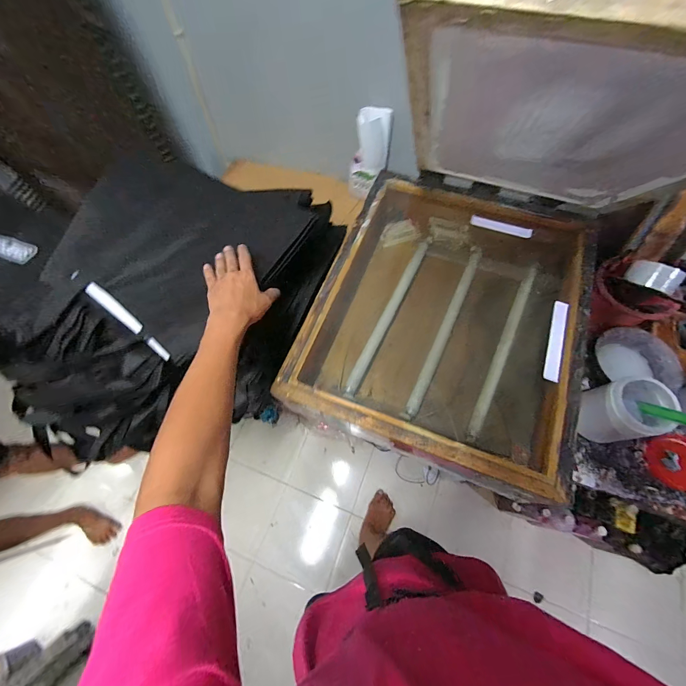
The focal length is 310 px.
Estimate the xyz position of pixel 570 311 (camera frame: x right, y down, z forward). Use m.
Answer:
(0.431, -0.059, 0.587)

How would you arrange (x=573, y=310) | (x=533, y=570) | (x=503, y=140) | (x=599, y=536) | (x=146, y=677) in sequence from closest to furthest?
(x=146, y=677)
(x=503, y=140)
(x=573, y=310)
(x=599, y=536)
(x=533, y=570)

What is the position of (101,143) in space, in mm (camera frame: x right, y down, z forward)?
(-658, -544, 843)

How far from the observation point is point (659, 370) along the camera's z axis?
638 mm

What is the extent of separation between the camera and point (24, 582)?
1.301m

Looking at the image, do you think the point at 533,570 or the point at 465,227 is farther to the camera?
the point at 533,570

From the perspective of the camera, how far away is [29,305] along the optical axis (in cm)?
126.1

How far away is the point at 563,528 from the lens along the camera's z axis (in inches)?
40.92

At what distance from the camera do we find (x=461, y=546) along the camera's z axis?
3.953 feet

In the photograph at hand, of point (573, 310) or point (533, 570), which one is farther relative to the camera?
point (533, 570)

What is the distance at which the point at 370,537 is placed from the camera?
115.7cm

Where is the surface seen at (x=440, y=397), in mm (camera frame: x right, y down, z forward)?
(199, 112, 634)

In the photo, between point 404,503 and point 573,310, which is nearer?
point 573,310

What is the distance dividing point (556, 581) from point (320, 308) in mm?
1309

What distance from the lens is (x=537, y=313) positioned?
73.1cm

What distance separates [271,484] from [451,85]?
53.46 inches

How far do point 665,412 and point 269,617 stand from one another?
4.424 feet

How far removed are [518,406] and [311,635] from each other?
0.548 m

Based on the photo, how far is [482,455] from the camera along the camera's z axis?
19.32 inches

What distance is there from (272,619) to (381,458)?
27.37 inches

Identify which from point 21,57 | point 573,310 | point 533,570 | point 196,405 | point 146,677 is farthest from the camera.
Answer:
point 533,570

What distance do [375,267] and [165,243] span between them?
1.572 feet

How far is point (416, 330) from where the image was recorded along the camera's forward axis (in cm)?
73.1
